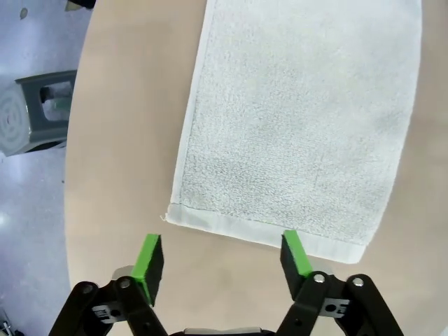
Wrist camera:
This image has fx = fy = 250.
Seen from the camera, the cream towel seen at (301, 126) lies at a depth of 18.9 cm.
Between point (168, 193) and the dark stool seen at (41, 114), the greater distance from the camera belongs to the dark stool seen at (41, 114).
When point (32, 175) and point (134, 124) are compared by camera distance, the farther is point (32, 175).
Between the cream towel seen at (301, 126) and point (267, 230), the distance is 9.4 cm.
